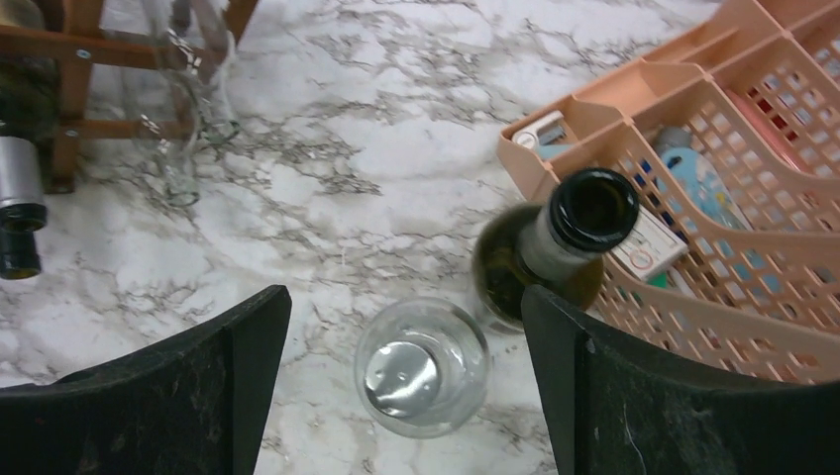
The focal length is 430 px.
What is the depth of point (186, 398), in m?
0.09
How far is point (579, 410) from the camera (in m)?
0.10
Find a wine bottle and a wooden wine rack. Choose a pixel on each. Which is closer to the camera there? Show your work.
Wine bottle: pixel (541, 242), depth ≈ 17.0 cm
Wooden wine rack: pixel (71, 44), depth ≈ 32.7 cm
Depths: 17.0 < 32.7
Answer: wine bottle
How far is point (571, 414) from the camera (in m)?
0.10
